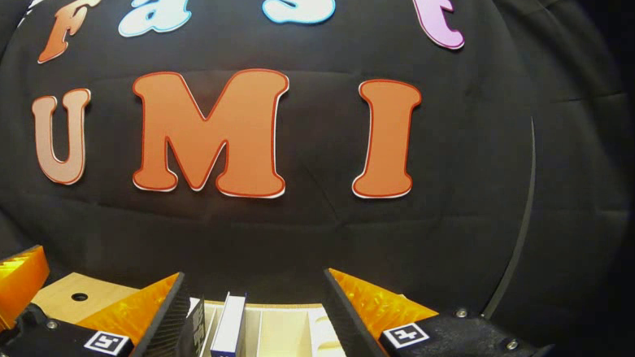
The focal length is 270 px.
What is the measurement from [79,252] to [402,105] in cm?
104.2

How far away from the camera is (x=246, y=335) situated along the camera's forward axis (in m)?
0.394

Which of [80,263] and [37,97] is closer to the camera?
[37,97]

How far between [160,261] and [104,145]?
1.268 feet

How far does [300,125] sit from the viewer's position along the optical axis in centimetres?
54.2

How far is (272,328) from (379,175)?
1.394 feet

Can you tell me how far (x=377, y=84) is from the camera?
1.844ft

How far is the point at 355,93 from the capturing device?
0.556 meters

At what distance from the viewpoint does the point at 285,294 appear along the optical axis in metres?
0.650

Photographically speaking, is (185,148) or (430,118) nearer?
(185,148)

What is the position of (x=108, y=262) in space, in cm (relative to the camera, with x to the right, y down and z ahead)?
(-59.6, 30.3, 55.3)

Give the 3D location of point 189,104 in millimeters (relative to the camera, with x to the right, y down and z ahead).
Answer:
(-269, -184, 493)

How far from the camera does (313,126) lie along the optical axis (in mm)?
548

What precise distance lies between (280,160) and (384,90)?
12.01 inches

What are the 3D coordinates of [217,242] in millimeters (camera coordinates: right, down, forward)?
(-233, 180, 578)

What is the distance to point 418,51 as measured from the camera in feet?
1.895

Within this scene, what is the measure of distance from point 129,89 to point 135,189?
28.9 cm

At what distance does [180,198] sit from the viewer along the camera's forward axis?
0.538 meters

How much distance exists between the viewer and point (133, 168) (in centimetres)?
50.7

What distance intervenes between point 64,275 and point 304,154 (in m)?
0.949
